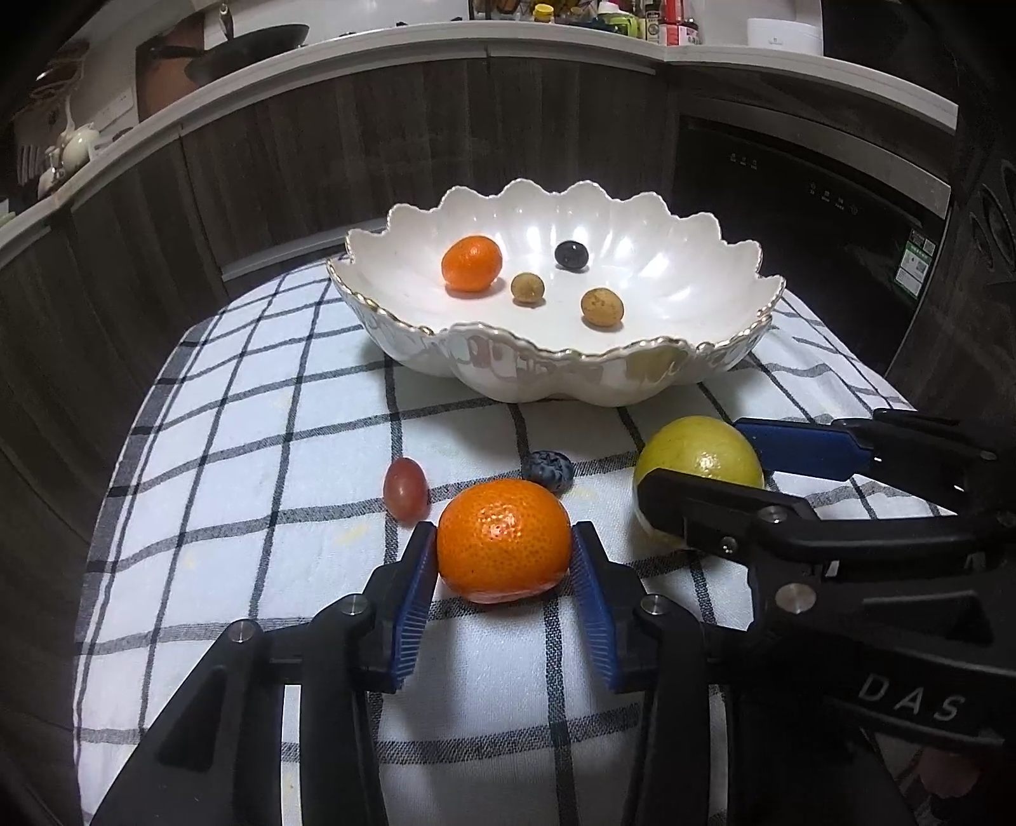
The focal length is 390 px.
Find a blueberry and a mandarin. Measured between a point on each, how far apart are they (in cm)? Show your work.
Blueberry: pixel (548, 471), depth: about 15.8 cm
Mandarin: pixel (505, 541), depth: about 10.5 cm
Difference across the image: about 2.3 cm
Depth difference = 15.8 - 10.5 = 5.3 cm
Distance = sqrt(difference across the image^2 + depth difference^2) = sqrt(2.3^2 + 5.3^2) = 5.8 cm
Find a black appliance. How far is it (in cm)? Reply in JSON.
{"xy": [794, 191], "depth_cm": 39.0}
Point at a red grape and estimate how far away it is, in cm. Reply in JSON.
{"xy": [405, 488], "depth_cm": 15.5}
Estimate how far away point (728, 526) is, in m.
0.08
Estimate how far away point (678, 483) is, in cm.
9.8
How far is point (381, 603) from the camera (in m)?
0.08
